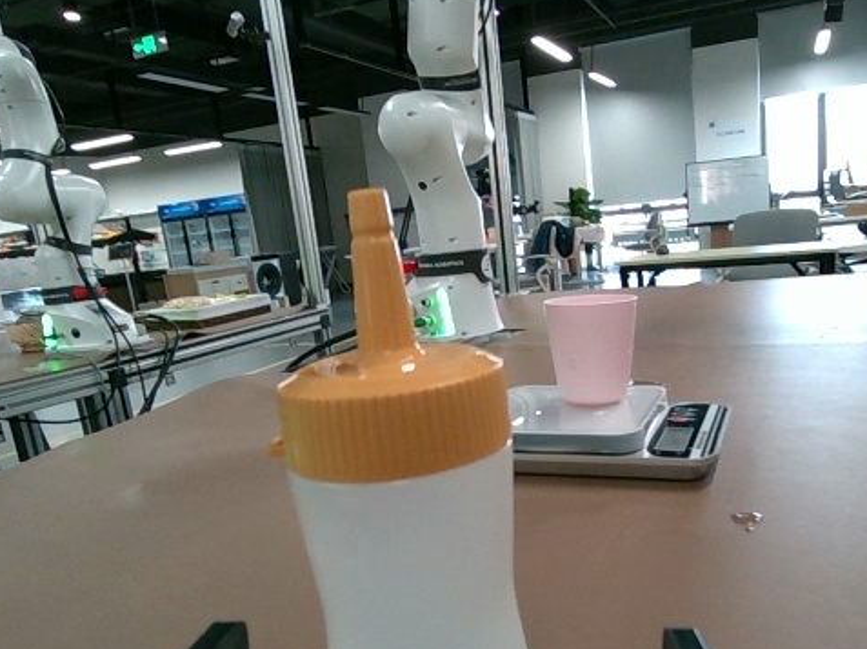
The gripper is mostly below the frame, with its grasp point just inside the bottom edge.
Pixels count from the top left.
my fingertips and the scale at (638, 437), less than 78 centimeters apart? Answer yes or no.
yes
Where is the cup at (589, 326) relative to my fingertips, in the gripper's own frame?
right by 7.7 centimeters; up by 6.0 centimeters; forward by 38.9 centimeters
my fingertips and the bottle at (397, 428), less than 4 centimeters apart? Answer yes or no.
no
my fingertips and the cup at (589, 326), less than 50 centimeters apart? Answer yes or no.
yes
